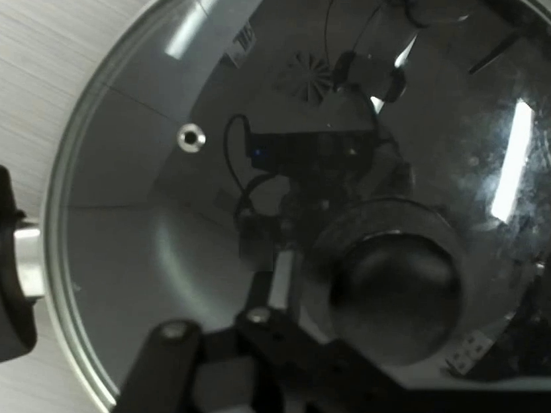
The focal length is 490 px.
(1) Verify: the knob at column 396, row 301 has smaller depth from the camera than the spot at pixel column 107, row 167. Return a boolean.
Solution: true
(2) depth from camera for the spot at pixel column 454, row 239
(Unit: millimeters)
Solution: 163 millimetres
(3) For this image, is the spot at pixel column 341, row 238 less than 70 millimetres away from the camera? Return a boolean.
Solution: false
(4) Can you tell if the spot at pixel column 256, row 310 is closer to the camera than the spot at pixel column 44, row 214? Return a boolean.
Solution: true
(5) Can you tell how far the spot at pixel column 81, row 337 is from the camera? (Unit: millimeters)
Solution: 204 millimetres
